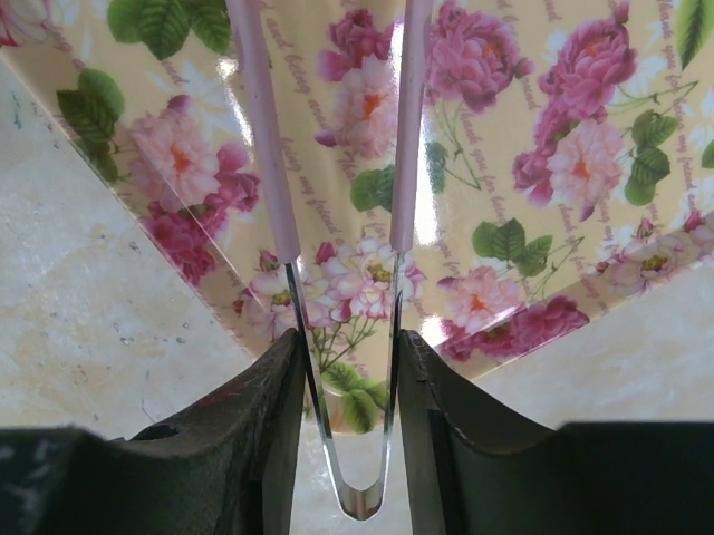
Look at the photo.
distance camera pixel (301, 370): About 13 cm.
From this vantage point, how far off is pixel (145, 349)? About 19 cm.
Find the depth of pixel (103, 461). About 4 cm.
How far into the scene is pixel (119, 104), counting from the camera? About 15 cm.
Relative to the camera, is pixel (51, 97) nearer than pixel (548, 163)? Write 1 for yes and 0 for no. 1
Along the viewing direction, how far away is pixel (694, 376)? About 24 cm.
